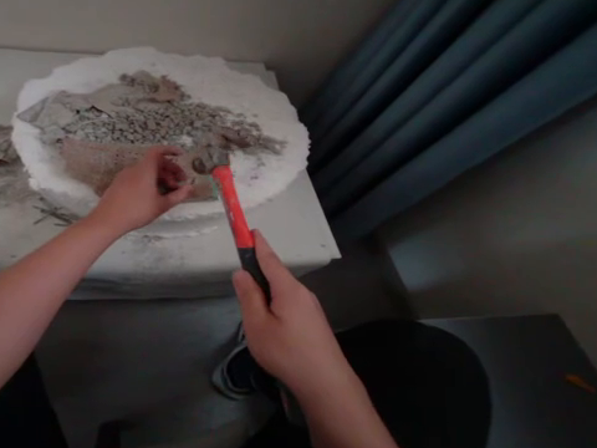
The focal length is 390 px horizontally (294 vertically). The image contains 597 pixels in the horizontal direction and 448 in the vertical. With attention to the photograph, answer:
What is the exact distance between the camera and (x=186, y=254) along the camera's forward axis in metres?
0.548

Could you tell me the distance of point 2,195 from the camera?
47.5cm

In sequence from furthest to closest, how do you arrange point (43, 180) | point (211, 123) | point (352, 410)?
point (211, 123) → point (43, 180) → point (352, 410)

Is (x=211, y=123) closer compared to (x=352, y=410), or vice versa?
(x=352, y=410)

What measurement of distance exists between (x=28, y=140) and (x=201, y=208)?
0.258 metres

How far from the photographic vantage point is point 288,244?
617mm

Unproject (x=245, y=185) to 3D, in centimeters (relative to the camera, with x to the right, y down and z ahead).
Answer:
(-7.0, -6.9, 52.8)

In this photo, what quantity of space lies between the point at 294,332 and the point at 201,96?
0.484m

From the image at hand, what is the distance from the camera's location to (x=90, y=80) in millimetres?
518

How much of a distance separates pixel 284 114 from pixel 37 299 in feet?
1.655

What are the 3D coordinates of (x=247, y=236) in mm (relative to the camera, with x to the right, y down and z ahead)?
(-47, 15, 362)

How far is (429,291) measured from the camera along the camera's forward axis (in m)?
1.084

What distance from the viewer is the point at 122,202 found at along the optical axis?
0.369 meters

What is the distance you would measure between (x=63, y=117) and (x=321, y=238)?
17.73 inches

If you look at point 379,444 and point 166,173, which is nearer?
point 379,444

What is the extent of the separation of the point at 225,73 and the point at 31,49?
0.385 meters

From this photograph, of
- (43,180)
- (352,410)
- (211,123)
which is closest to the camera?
(352,410)

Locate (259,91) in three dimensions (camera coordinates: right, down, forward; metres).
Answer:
(-0.062, -0.297, 0.645)

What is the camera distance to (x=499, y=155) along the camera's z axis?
83.8 centimetres

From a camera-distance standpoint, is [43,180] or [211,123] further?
[211,123]

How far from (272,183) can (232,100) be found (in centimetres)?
20.8

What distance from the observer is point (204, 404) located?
2.738 ft

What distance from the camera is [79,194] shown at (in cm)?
42.6
